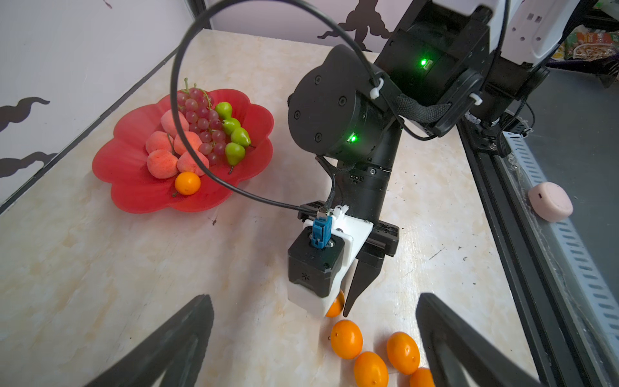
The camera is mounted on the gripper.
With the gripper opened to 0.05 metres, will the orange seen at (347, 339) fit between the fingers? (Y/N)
Y
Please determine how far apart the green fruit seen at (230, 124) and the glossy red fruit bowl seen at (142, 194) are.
0.164 metres
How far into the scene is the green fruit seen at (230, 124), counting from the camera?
0.376 metres
